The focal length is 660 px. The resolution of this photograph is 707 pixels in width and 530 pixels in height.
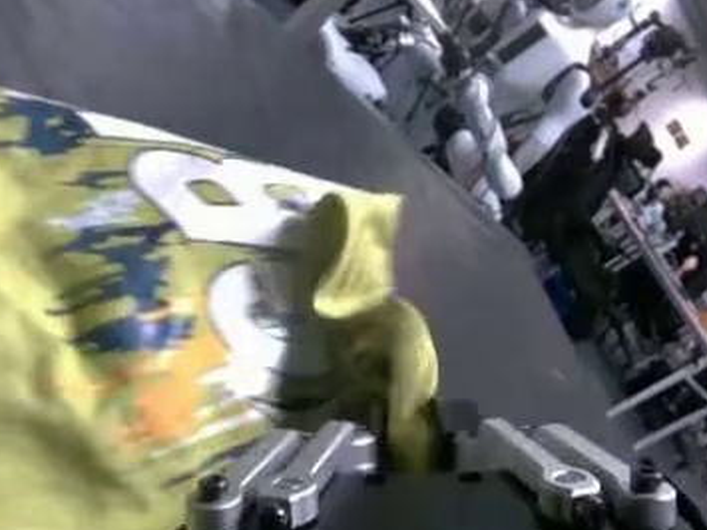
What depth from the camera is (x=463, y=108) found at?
1.755m

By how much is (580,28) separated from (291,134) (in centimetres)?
179.9

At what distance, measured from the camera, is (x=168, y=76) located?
1.234 feet

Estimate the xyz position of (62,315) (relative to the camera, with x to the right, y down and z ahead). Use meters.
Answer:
(-0.098, 0.017, 0.226)

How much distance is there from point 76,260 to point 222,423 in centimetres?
8.3

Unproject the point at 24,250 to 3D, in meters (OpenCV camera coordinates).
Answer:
(-0.113, -0.005, 0.230)

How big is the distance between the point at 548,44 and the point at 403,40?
0.508 metres

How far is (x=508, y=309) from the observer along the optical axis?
25.91 inches

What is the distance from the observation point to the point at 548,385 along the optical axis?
2.053 feet

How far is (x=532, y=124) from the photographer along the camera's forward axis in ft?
6.523

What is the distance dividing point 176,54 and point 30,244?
0.202m

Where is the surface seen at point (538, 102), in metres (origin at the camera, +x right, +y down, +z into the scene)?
(0.579, -0.505, 2.007)

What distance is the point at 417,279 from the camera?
508mm

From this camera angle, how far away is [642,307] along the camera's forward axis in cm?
375.5

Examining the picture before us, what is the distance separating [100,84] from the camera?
1.054ft

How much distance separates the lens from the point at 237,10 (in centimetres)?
51.3

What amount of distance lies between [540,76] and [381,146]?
1.533 metres

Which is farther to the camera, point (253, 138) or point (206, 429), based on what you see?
point (253, 138)

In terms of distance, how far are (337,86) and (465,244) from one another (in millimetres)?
200
